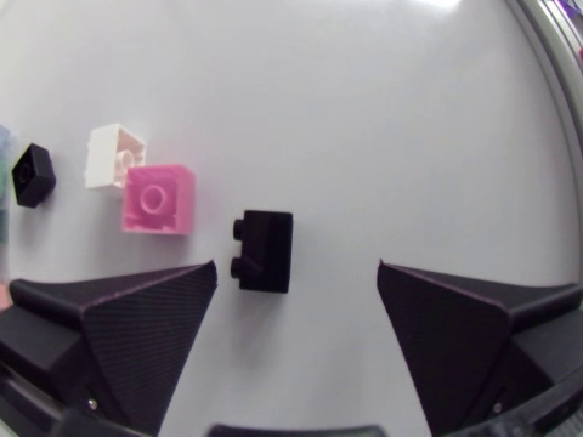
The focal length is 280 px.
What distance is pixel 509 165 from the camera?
0.139m

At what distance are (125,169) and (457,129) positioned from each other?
189 millimetres

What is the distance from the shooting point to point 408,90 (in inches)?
5.63

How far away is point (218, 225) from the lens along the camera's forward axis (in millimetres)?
136

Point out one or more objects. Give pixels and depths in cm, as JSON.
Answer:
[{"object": "pink brick", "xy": [158, 197], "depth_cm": 12.0}, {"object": "white brick", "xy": [114, 155], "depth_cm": 11.0}, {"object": "black brick", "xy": [261, 250], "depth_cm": 10.5}]

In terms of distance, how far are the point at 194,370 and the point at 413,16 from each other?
0.276 metres

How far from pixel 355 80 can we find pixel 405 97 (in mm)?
32

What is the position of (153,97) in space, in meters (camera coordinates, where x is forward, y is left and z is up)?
(0.144, 0.086, 0.073)

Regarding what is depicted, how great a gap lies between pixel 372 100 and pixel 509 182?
10.7 cm

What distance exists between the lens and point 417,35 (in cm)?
14.7

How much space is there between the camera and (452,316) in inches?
2.45

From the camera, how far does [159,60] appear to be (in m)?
0.146

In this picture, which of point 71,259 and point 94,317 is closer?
point 94,317

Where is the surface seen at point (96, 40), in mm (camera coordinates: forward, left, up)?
(151, 166, 144)

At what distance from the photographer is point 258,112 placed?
0.142 meters

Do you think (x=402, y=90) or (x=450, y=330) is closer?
(x=450, y=330)

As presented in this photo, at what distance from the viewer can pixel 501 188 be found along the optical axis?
137 mm

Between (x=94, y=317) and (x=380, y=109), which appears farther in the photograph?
(x=380, y=109)
